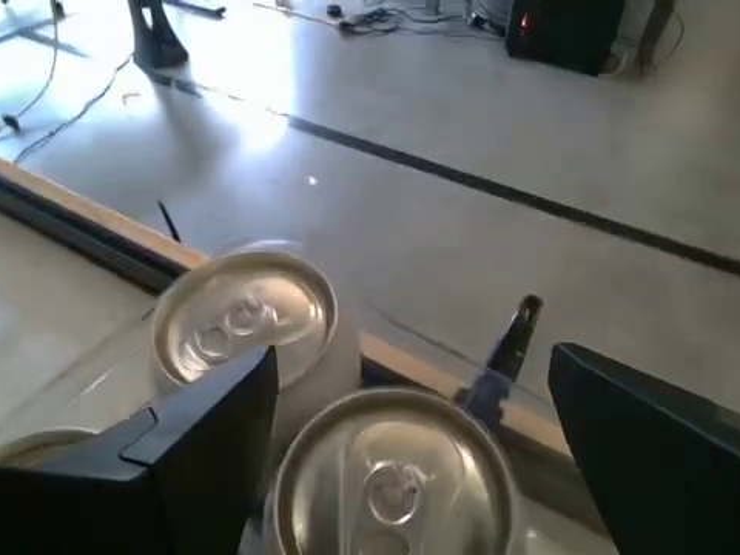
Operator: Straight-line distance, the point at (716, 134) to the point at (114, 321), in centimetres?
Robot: 245.3 centimetres
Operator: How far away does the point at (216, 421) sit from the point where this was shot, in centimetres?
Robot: 7.5 centimetres
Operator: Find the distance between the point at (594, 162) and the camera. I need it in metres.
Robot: 1.932 metres
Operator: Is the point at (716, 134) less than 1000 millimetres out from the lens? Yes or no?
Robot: no
